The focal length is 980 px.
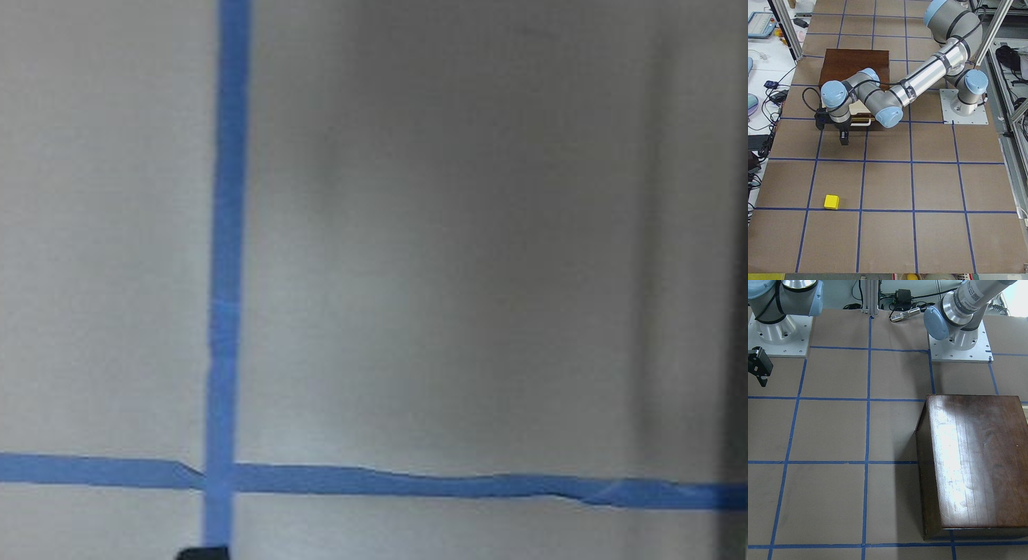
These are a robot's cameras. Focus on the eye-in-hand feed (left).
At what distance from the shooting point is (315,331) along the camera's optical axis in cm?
33.2

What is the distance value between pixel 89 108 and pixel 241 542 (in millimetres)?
154

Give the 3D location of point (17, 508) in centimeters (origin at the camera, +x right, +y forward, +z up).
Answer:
(-11.8, 34.2, -7.6)

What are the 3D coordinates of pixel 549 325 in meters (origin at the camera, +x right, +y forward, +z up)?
(0.060, 0.334, -0.016)

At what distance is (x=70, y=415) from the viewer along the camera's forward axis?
33.6 centimetres

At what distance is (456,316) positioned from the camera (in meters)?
0.332

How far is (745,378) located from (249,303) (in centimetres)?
17.4

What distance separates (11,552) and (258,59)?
18.5 cm

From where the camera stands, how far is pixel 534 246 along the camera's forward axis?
1.077 feet

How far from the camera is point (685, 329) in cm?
33.5

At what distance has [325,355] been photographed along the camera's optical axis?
1.095 feet

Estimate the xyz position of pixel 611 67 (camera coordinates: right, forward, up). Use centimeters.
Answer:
(7.9, 31.7, 7.0)

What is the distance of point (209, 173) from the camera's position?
0.321 metres

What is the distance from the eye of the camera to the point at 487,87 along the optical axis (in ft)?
1.042

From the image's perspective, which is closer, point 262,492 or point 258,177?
point 258,177

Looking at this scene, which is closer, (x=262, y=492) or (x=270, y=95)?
(x=270, y=95)

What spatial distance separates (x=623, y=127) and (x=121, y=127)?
164mm

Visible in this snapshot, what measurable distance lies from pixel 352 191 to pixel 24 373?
0.405 feet

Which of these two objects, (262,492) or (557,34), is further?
(262,492)

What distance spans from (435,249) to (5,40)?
0.152m

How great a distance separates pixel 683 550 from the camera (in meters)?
0.351
